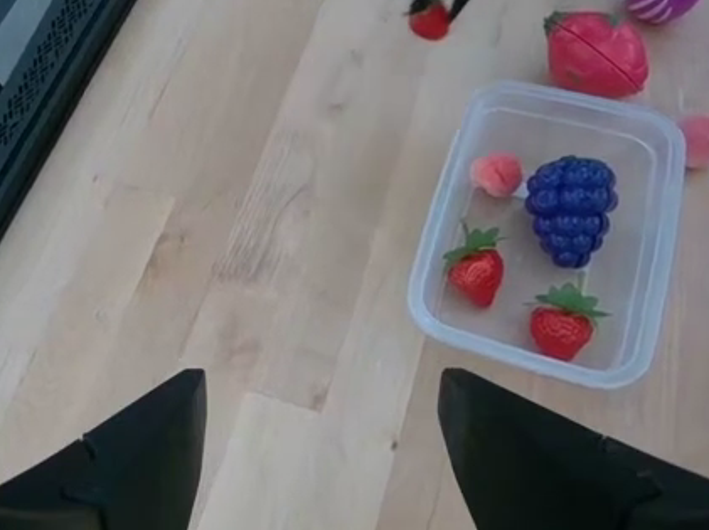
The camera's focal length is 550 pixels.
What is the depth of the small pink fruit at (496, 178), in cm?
33.3
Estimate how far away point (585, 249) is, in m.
0.314
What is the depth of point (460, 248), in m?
0.325
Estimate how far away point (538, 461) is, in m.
0.073
